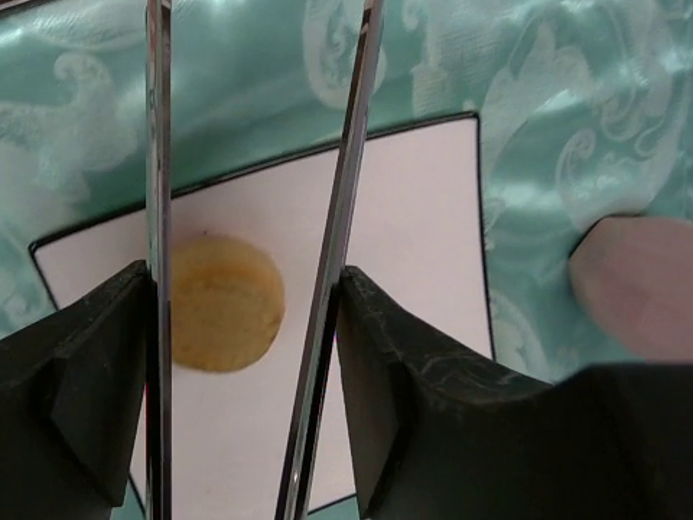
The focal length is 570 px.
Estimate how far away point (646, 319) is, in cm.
28.3
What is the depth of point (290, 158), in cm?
26.3
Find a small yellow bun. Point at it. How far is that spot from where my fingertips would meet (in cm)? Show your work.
Where the fingertips would meet: pixel (244, 277), depth: about 14.9 cm
Small yellow bun: pixel (228, 291), depth: about 24.0 cm
Forward = object depth - fingertip depth = 24.0 - 14.9 = 9.1 cm
Right of the fingertips: about -1.0 cm
Down from the fingertips: about 1.6 cm
Distance = sqrt(forward^2 + right^2 + down^2) = sqrt(9.1^2 + (-1.0)^2 + 1.6^2) = 9.3 cm
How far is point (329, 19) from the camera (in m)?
0.25
